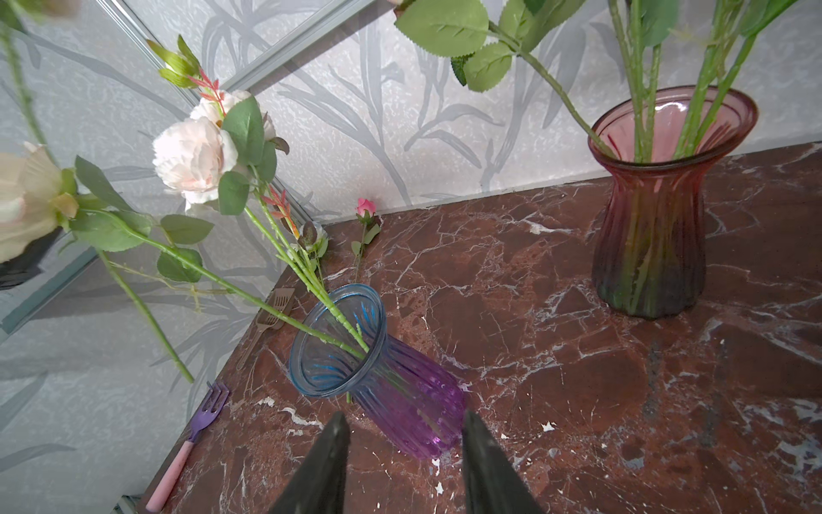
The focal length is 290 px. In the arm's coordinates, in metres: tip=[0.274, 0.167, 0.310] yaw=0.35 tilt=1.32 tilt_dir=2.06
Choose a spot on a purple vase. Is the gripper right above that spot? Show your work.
Purple vase: pixel (378, 369)
Where the gripper would land: below the image
Error right in the image ≈ -0.077 m
Error up in the image ≈ 0.084 m
Image right, in the arm's axes = (cos(yaw), sin(yaw)) = (cos(0.35), sin(0.35)) = (0.939, 0.343)
Image up, in the arm's axes = (-sin(yaw), cos(yaw)) = (-0.343, 0.939)
Move = error right × image right + error up × image up = -0.077 × (0.939, 0.343) + 0.084 × (-0.343, 0.939) = (-0.101, 0.052) m
Goal = tip + move = (0.274, 0.167) + (-0.101, 0.052) = (0.173, 0.219) m
Length of the move = √((-0.101)² + 0.052²) = 0.114 m
Lined up (within 0.02 m)? 0.114 ≥ 0.02, so no
